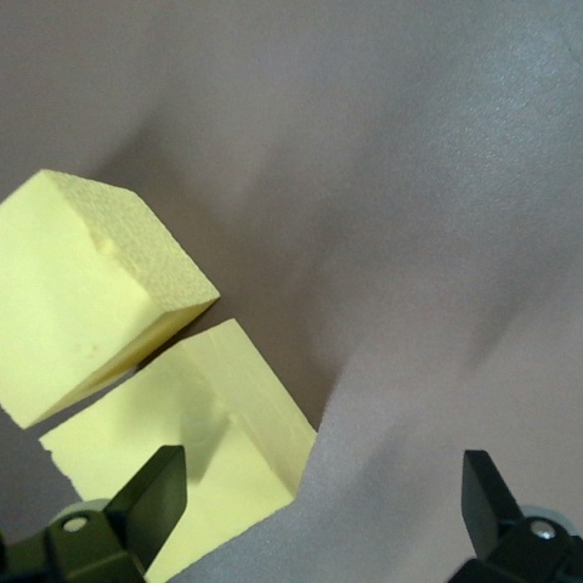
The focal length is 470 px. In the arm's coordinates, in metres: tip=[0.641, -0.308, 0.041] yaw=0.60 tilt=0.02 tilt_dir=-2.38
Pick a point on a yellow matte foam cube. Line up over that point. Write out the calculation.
Yellow matte foam cube: at (79, 282)
Spot straight below the gripper: (334, 426)
Gap right in the picture ≈ -0.075 m
Gap up in the picture ≈ 0.069 m
Picture right, in the arm's axes = (cos(yaw), sin(yaw)) = (cos(0.60), sin(0.60)) = (0.825, 0.565)
Picture up, in the arm's axes = (-sin(yaw), cos(yaw)) = (-0.565, 0.825)
Move = gap right × picture right + gap up × picture up = -0.075 × (0.825, 0.565) + 0.069 × (-0.565, 0.825) = (-0.101, 0.015) m
New position = tip + move = (0.641, -0.308) + (-0.101, 0.015) = (0.540, -0.293) m
Distance to move = √((-0.101)² + 0.015²) = 0.102 m
Lined up to begin with (within 0.02 m)? 0.102 ≥ 0.02, so no
